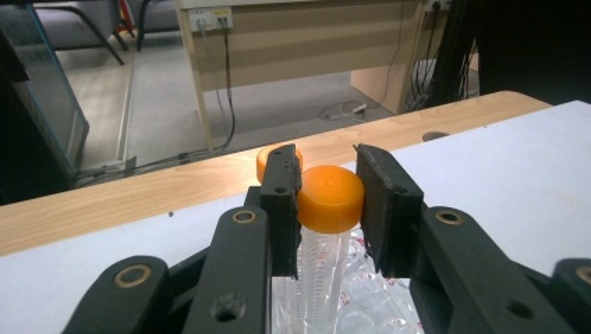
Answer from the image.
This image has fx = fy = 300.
Okay, pixel (56,316) versus the orange screw cap at (329,199): which one's closer to the camera?
Options: the orange screw cap at (329,199) | pixel (56,316)
Answer: the orange screw cap at (329,199)
Out of pixel (179,216) and pixel (106,260), which one is the farther away?
Options: pixel (179,216) | pixel (106,260)
Answer: pixel (179,216)
Would you say pixel (77,258) or pixel (108,99) is farther from the camera?
Options: pixel (77,258) | pixel (108,99)
Answer: pixel (108,99)
